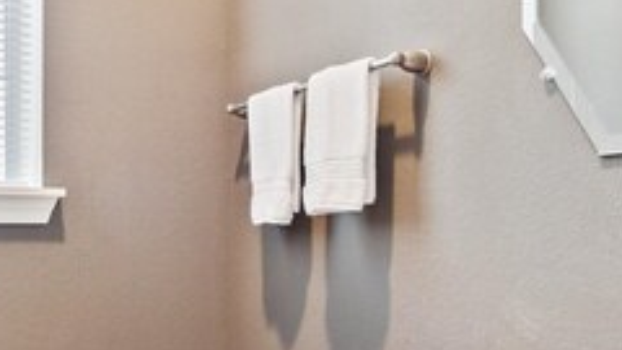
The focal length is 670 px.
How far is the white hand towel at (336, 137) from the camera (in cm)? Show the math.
Opposite edges: (343, 63), (338, 213)
Real span ≈ 30.0 cm
Span in the image = √((343 - 338)² + (213 - 63)²) = 150 px
Depth = focal length · real span / span in the image = 670 · 30.0 / 150 = 134.0 cm
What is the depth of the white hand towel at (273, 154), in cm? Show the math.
Opposite edges: (274, 86), (274, 226)
Real span ≈ 31.7 cm
Span in the image = 226 - 86 = 140 px
Depth = focal length · real span / span in the image = 670 · 31.7 / 140 = 151.7 cm
